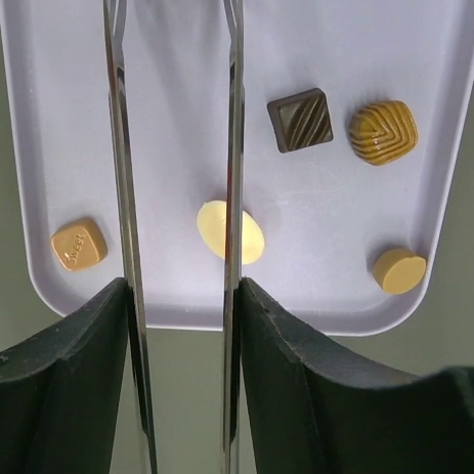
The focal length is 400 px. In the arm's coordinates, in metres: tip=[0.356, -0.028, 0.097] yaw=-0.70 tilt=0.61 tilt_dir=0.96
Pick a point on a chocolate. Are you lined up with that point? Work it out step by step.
Chocolate: at (212, 225)
Spot straight below the gripper: (193, 231)
Gap right in the image ≈ 0.010 m
Gap up in the image ≈ 0.006 m
Image right, in the arm's axes = (cos(yaw), sin(yaw)) = (cos(-0.70), sin(-0.70)) = (0.765, -0.644)
Image up, in the arm's axes = (-sin(yaw), cos(yaw)) = (0.644, 0.765)
Move = gap right · image right + gap up · image up = 0.010 · (0.765, -0.644) + 0.006 · (0.644, 0.765) = (0.012, -0.002) m
New position = tip + move = (0.356, -0.028) + (0.012, -0.002) = (0.368, -0.030) m
Length of the move = √(0.012² + (-0.002)²) = 0.012 m
Lined up (within 0.02 m)? 0.012 < 0.02, so yes
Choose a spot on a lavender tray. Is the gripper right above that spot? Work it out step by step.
Lavender tray: at (50, 105)
Spot straight below the gripper: (193, 231)
Gap right in the image ≈ -0.074 m
Gap up in the image ≈ 0.067 m
Image right, in the arm's axes = (cos(yaw), sin(yaw)) = (cos(-0.70), sin(-0.70)) = (0.765, -0.644)
Image up, in the arm's axes = (-sin(yaw), cos(yaw)) = (0.644, 0.765)
Move = gap right · image right + gap up · image up = -0.074 · (0.765, -0.644) + 0.067 · (0.644, 0.765) = (-0.013, 0.099) m
New position = tip + move = (0.356, -0.028) + (-0.013, 0.099) = (0.343, 0.071) m
Length of the move = √((-0.013)² + 0.099²) = 0.100 m
Lined up (within 0.02 m)? 0.100 ≥ 0.02, so no
